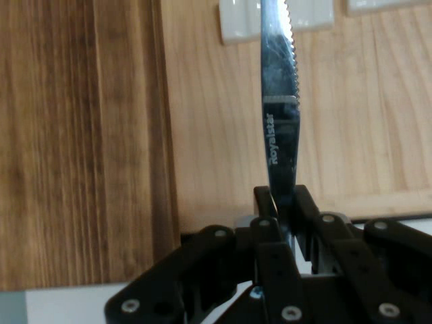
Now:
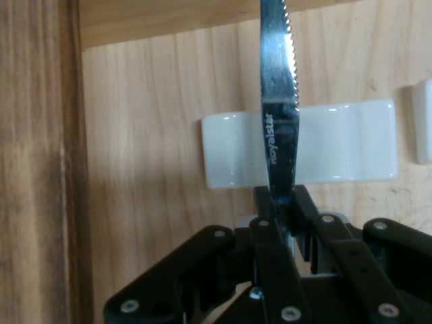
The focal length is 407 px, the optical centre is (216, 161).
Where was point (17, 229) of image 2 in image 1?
[128, 19]
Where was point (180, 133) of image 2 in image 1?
[205, 15]
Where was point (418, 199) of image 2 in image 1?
[348, 39]
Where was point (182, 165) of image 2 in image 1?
[206, 35]
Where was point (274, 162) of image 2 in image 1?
moved
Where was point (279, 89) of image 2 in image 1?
moved
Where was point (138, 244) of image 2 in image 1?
[179, 85]
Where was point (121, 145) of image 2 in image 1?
[168, 26]
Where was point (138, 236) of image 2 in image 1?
[179, 80]
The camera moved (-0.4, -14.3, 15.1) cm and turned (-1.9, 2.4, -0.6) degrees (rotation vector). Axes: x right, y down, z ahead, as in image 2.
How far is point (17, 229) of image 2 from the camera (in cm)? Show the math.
Match in image 1: (128, 19)
Lens distortion: small
With the camera's turn undone = (128, 19) rotated by (1.9, -2.4, 0.6) degrees = (110, 1)
Parallax in y = 1 − 229 = -228 px
Pixels from centre = 1 − 161 = -160 px
Depth = (focal length × move down − pixels from centre × move ahead) ÷ parallax = (407 × (-14.3) − (-160) × 15.1) ÷ (-228) = (-5820.1 − (-2416)) ÷ (-228) = -3404.1 ÷ (-228) = 14.9 cm
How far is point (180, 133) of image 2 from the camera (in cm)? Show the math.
Match in image 1: (205, 15)
Lens distortion: small
With the camera's turn undone = (205, 15) rotated by (1.9, -2.4, 0.6) degrees = (189, -1)
Parallax in y = -1 − 133 = -134 px
Pixels from centre = -1 − 161 = -162 px
Depth = (focal length × move down − pixels from centre × move ahead) ÷ parallax = (407 × (-14.3) − (-162) × 15.1) ÷ (-134) = (-5820.1 − (-2446.2)) ÷ (-134) = -3373.9 ÷ (-134) = 25.2 cm
